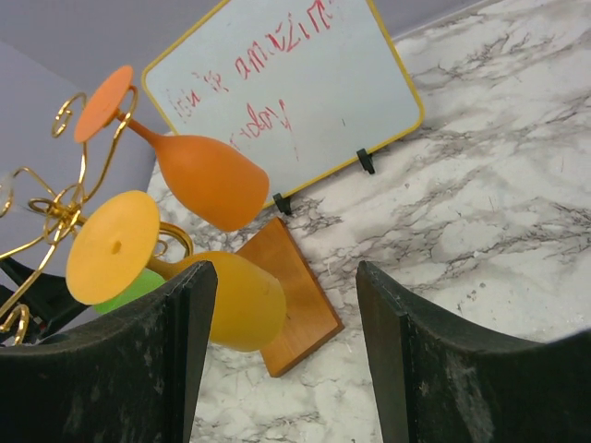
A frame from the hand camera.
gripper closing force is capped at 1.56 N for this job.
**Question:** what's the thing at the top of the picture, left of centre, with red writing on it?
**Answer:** it's a whiteboard with a yellow edge.

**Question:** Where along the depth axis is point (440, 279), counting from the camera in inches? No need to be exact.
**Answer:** 17 in

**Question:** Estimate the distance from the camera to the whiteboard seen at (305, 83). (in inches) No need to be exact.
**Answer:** 20 in

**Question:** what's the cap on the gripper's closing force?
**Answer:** 1.56 N

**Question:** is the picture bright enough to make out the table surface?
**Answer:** yes, the light is even enough that the grey veins on the table show clearly.

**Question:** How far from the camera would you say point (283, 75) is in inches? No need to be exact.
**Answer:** 20 in

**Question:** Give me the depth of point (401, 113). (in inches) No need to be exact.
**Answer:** 19 in

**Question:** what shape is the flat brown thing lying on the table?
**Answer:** it looks like a plain rectangle.

